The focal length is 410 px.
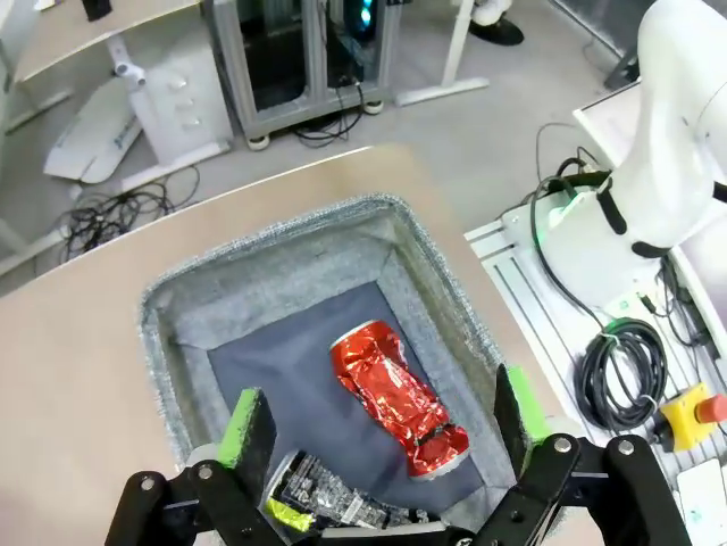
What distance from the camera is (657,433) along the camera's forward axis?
0.432m

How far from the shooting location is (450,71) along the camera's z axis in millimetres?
1586

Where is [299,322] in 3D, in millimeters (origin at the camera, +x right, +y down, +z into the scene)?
(-56, 36, 347)

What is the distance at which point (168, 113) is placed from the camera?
1.191 metres

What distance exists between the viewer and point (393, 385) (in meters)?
0.289

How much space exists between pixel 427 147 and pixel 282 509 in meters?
1.471

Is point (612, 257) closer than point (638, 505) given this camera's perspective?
No

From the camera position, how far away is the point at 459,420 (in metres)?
0.318

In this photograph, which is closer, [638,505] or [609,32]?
[638,505]

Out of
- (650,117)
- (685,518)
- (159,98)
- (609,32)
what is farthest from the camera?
(609,32)

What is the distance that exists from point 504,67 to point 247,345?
6.610ft

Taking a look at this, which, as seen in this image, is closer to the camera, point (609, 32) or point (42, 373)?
point (42, 373)

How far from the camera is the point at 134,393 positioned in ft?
1.031

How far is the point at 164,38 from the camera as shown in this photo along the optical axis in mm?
1073

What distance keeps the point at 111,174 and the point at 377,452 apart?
61.58 inches

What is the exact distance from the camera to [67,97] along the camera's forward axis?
5.193 ft

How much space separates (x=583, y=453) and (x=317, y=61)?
1.380 m

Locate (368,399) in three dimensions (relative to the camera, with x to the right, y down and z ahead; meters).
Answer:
(0.003, 0.086, 0.288)

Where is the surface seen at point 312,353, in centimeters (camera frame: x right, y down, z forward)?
(-4.3, 6.1, 33.7)

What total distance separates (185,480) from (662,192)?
42.7cm

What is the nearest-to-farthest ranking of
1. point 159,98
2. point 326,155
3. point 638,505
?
point 638,505
point 159,98
point 326,155

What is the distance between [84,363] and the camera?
31.9 cm

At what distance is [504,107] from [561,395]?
5.103 ft
